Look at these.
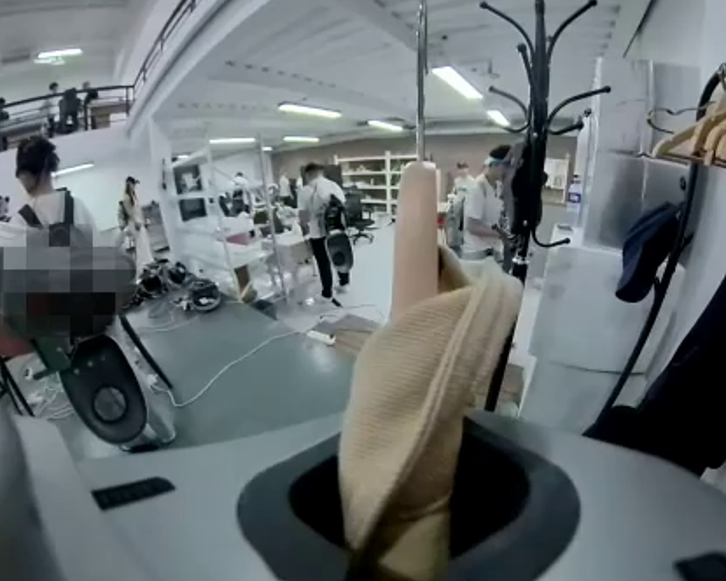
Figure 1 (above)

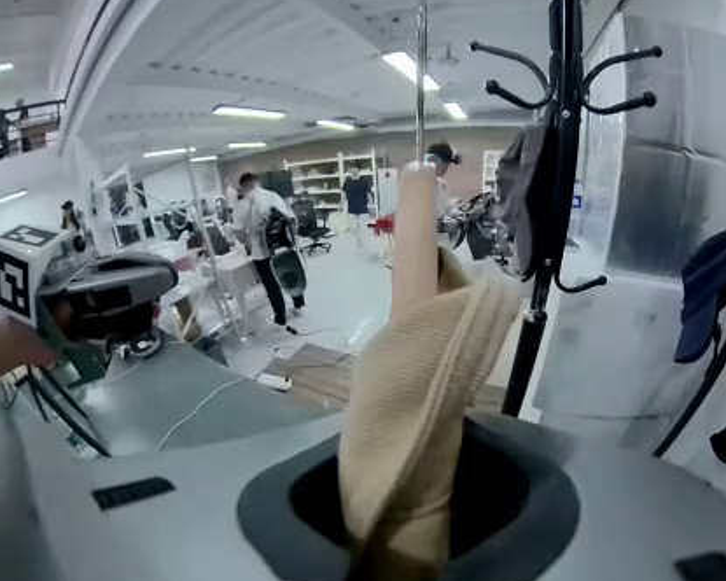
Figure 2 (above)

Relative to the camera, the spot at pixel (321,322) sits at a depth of 9.7 ft.
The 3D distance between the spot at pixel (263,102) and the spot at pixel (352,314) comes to 11.2 ft.
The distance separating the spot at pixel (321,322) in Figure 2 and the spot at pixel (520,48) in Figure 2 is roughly 12.3 ft.
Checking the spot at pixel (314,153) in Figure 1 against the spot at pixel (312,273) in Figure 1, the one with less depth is the spot at pixel (312,273) in Figure 1.
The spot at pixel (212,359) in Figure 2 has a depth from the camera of 7.0 ft.
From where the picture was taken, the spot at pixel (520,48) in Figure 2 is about 5.9 ft away.
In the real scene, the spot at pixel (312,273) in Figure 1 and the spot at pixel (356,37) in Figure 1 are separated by 9.9 ft, point to point.
